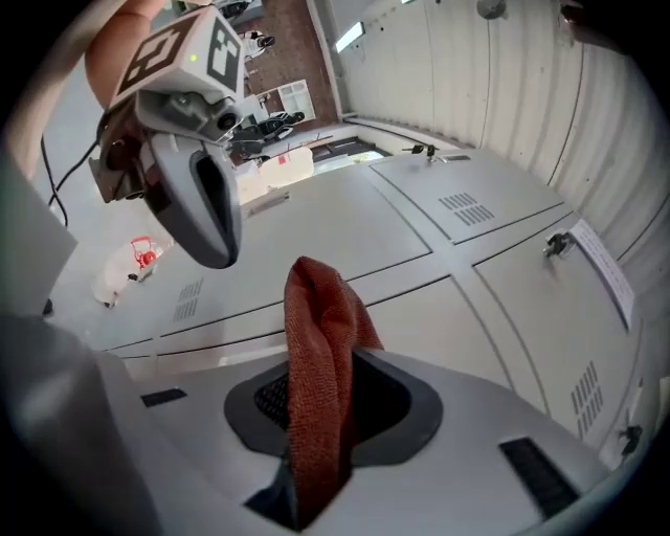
- If I'm looking through this camera, how far away is the spot at [237, 273]?
A: 11 cm B: 36 cm C: 20 cm
- C: 20 cm
- Kindly provide the distance between the spot at [361, 217] and the spot at [281, 239].
A: 6 cm B: 3 cm C: 12 cm D: 1 cm
- C: 12 cm
- In terms of distance to the camera, which is greater: the spot at [281, 239] or the spot at [311, 147]?
A: the spot at [311, 147] B: the spot at [281, 239]
- A: the spot at [311, 147]
- Roughly how far is the spot at [311, 147] from the spot at [423, 304] in the actual scene?
A: 414 cm B: 1470 cm C: 964 cm D: 632 cm
- A: 414 cm
- Would you say the spot at [423, 304] sits under 20 cm away from the camera?
A: No B: Yes
- B: Yes
- How far from the camera would you say the spot at [361, 217] is?
A: 45 cm B: 21 cm C: 96 cm
- B: 21 cm
- In this picture, how far from the camera is the spot at [275, 223]?
A: 14 cm B: 8 cm C: 25 cm
- C: 25 cm
- What's the camera's distance to the spot at [397, 188]?
A: 12 cm B: 47 cm C: 24 cm
- C: 24 cm
